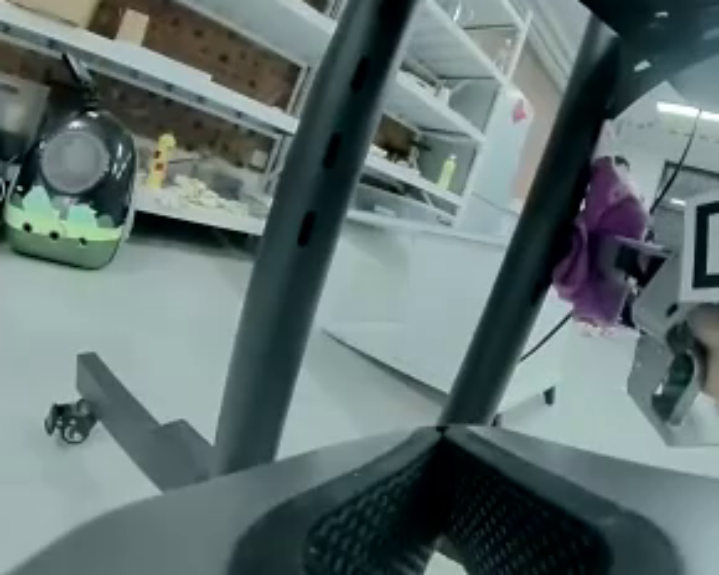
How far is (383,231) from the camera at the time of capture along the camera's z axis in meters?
1.06

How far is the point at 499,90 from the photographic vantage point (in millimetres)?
2175

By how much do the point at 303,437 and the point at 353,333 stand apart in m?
0.46

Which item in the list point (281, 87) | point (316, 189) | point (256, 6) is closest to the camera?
point (316, 189)

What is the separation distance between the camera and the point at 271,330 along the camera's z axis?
24.9cm

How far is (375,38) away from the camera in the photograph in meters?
0.20

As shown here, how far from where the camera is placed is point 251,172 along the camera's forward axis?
2.06m

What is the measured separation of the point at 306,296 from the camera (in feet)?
0.81

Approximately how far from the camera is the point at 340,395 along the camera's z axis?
0.80 metres

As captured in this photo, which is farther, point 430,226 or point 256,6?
point 256,6

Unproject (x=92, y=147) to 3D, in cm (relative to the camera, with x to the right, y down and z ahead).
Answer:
(-69.1, -33.5, 84.7)

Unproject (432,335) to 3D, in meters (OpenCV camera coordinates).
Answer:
(0.165, 0.113, 0.847)

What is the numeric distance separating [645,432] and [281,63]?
2389mm

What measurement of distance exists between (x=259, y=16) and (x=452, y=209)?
5.233 ft

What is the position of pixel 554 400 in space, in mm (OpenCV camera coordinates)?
(581, 360, 1031)

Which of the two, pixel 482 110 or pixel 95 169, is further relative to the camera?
pixel 482 110

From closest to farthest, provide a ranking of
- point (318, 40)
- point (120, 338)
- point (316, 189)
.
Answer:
point (316, 189)
point (120, 338)
point (318, 40)

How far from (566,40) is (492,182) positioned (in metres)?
2.04

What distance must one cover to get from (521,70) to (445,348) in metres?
3.72

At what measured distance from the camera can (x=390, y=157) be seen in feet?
8.40

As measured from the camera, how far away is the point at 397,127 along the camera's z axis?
2505mm

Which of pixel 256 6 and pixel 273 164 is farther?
pixel 273 164

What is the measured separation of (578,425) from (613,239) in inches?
35.89
